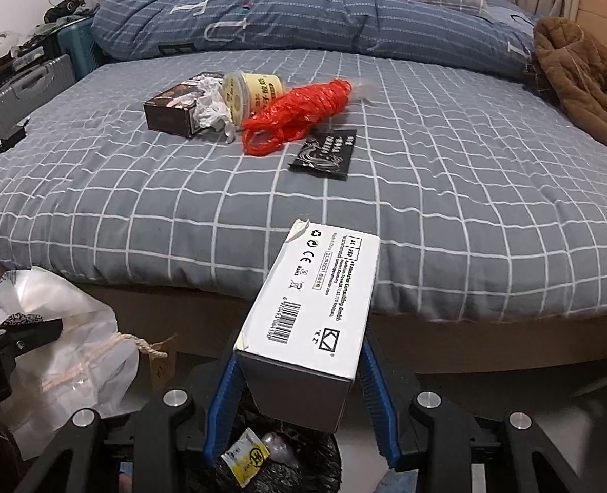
- depth from camera for the bed located at (452, 215)
Report lengths in millimetres. Number only. (Use 'n/a' if it's out of view.)
= 294
- What depth would a depth sensor at the camera report for the spot at (195, 126) in millimetres? Number only.
= 403
- Distance from the yellow wrapper located at (247, 461) to the spot at (189, 332) in millimetres? Number only. (Use 'n/a' if it's out of view.)
= 338
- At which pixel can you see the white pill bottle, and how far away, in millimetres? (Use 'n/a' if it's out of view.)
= n/a
- Locate a white cardboard box and estimate the distance from the camera (millimetres). (Use 'n/a' if it's out of view.)
= (313, 310), 108 millimeters
